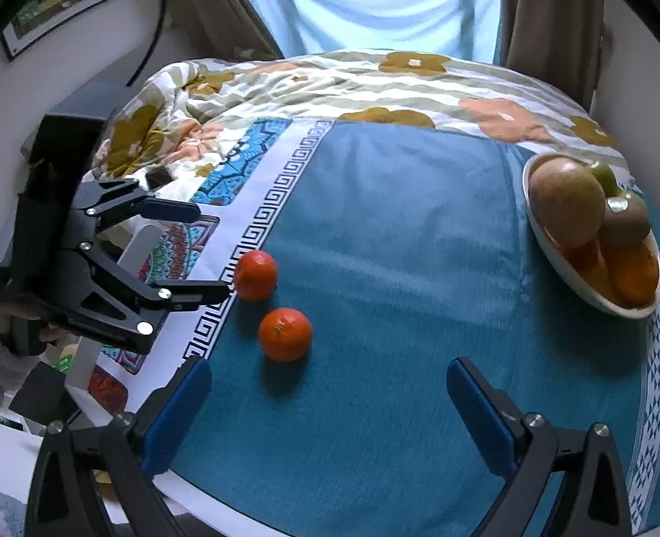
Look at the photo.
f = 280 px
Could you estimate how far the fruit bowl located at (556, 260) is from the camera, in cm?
Approx. 16.9 cm.

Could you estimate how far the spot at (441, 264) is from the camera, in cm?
Approx. 21.3 cm.

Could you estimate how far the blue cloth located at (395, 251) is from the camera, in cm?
Approx. 22.7 cm.

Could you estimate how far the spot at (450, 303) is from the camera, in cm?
Approx. 19.5 cm.

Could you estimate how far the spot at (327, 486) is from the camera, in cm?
Approx. 14.0 cm.

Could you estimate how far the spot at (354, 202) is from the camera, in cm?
Approx. 26.3 cm.

